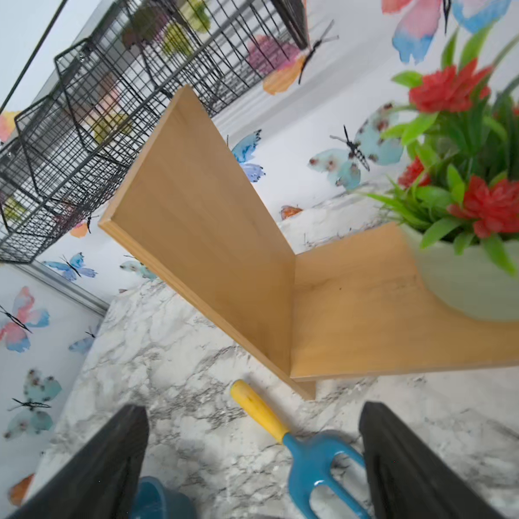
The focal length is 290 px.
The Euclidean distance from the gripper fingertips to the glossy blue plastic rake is 25 cm.
